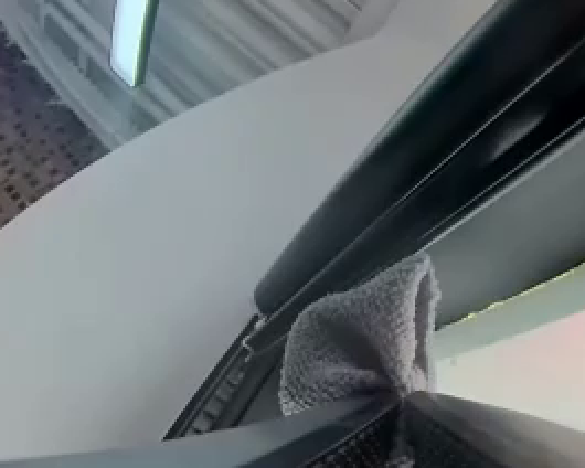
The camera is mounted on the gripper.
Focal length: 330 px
**The surface at (530, 47) and the surface at (153, 98): distance (mm)? Leave out the unit.**
2188

**Please tell me whether the surface at (530, 47) or the surface at (299, 201) is farther from the camera.**
surface at (299, 201)

**How much farther into the scene does the surface at (184, 164) lie than the surface at (458, 73) (mm)? Leave out the unit.**
362

**What is the distance between the camera and the surface at (140, 190) (mm)? Leave out the unit.**
436

**Am I right that the surface at (153, 98) is closer to the camera than the surface at (394, 213), or not?**
No.

**Roughly how far is the surface at (140, 190) from the surface at (299, 201) in the actual scene (mm)? Leave out the unit.**
219

